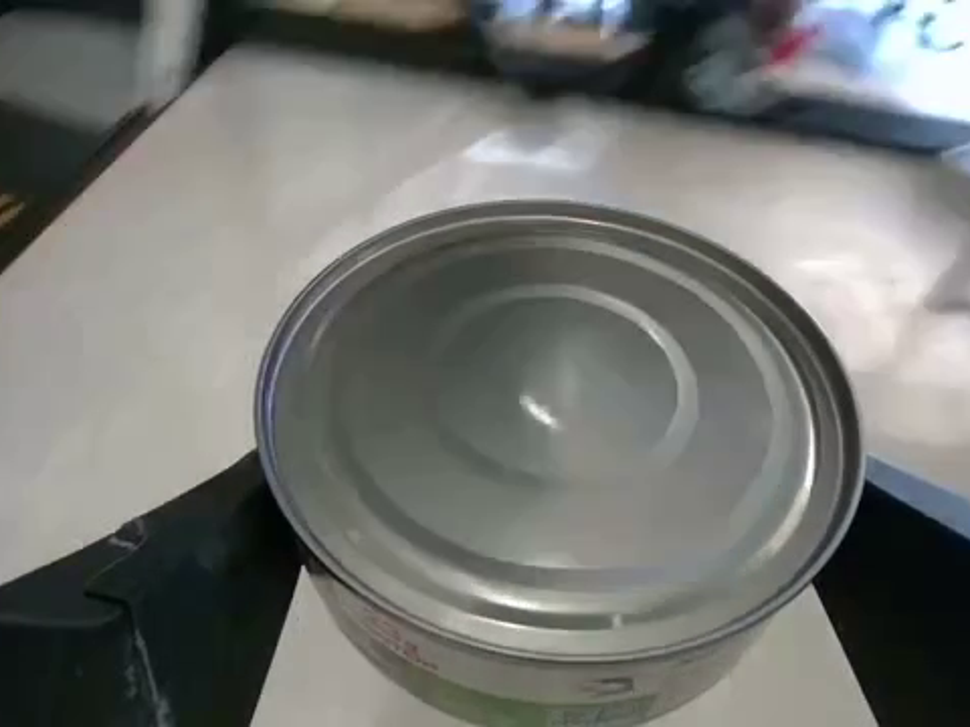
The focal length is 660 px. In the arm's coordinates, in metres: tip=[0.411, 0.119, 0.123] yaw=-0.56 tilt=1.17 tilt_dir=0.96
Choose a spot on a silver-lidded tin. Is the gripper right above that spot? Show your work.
Silver-lidded tin: at (552, 437)
Going straight down, the gripper lands at: (565, 475)
Error right in the picture ≈ -0.005 m
Error up in the picture ≈ -0.007 m (measured in the arm's xy plane; from this camera angle, the point appears above the landing spot)
Picture right, in the arm's axes = (cos(yaw), sin(yaw)) = (cos(-0.56), sin(-0.56)) = (0.847, -0.531)
Picture up, in the arm's axes = (-sin(yaw), cos(yaw)) = (0.531, 0.847)
Move = error right * picture right + error up * picture up = -0.005 * (0.847, -0.531) + (-0.007) * (0.531, 0.847) = (-0.008, -0.003) m
New position = tip + move = (0.411, 0.119) + (-0.008, -0.003) = (0.403, 0.116) m
Distance to move = sqrt((-0.008)^2 + (-0.003)^2) = 0.009 m
Lined up (within 0.02 m)? 0.009 < 0.02, so yes
